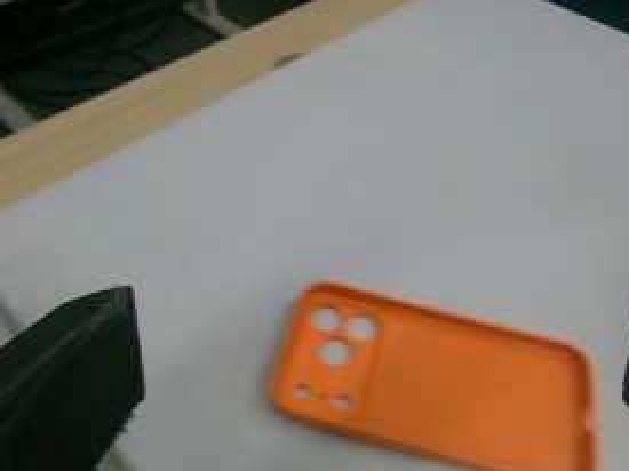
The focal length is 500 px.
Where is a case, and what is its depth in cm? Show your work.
Location: (431, 385)
Edges: (282, 343), (594, 425)
Size in pixels = sqrt((594 - 282)^2 + (425 - 343)^2) = 323 px
True size: about 15.3 cm
Distance from the camera = focal length * true size / size in pixels = 500 * 15.3 / 323 = 23.7 cm
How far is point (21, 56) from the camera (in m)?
1.539
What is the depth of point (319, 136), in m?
0.357
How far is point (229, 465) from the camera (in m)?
0.218
